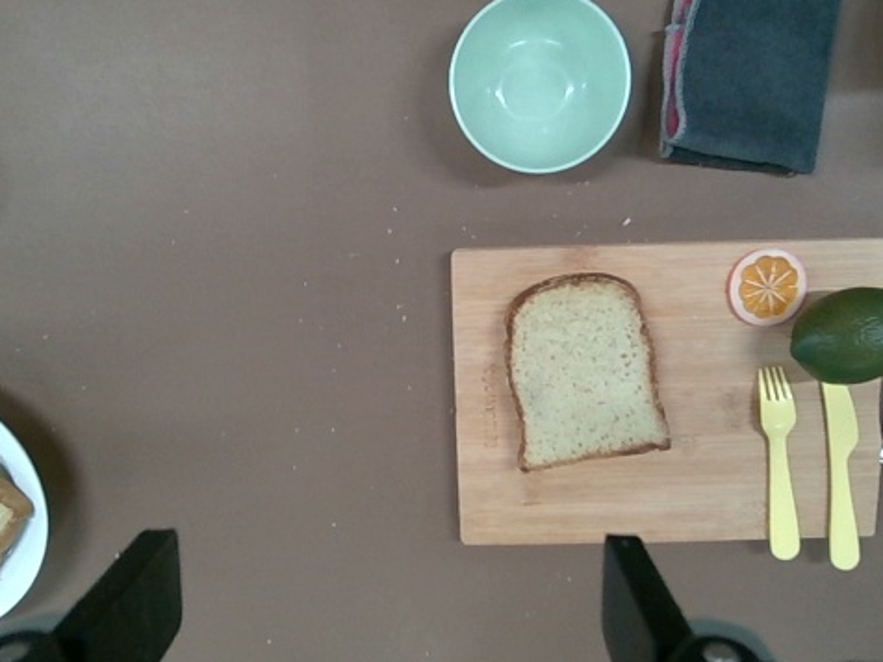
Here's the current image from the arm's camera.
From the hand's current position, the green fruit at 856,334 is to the right.
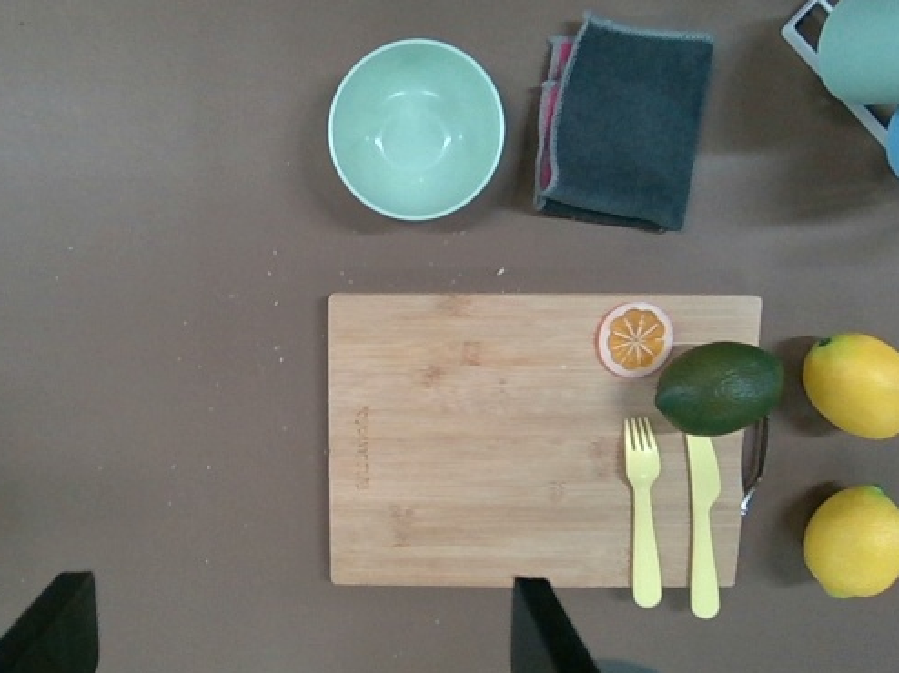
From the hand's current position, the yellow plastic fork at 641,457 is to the right.
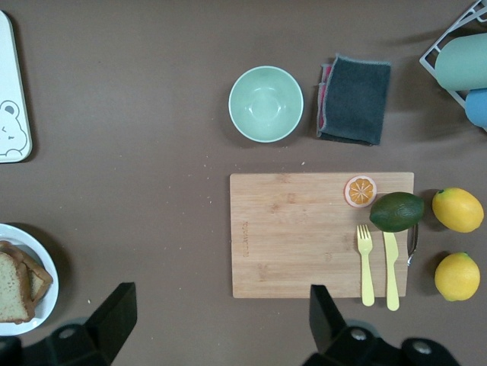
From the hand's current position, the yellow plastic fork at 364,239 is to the right.
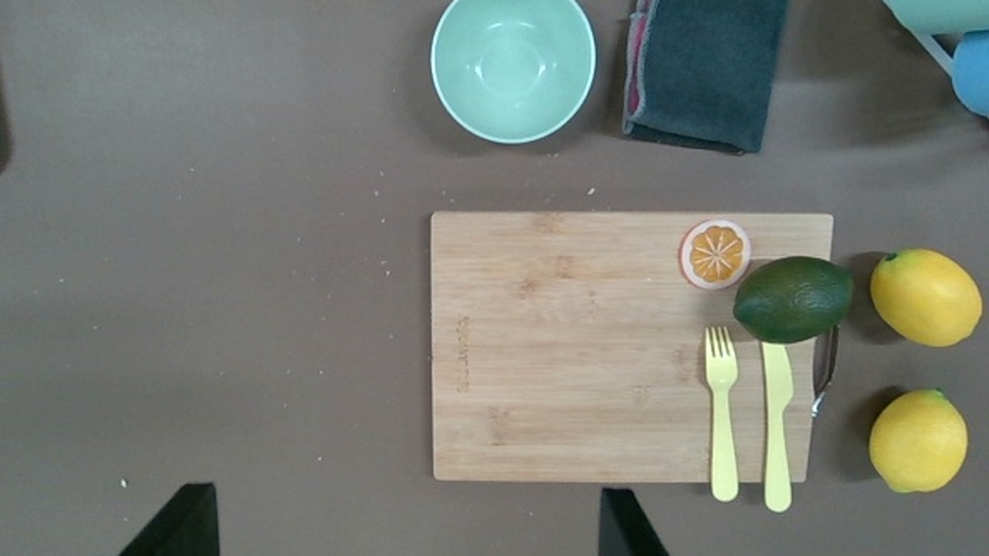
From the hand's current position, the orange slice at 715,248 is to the right.
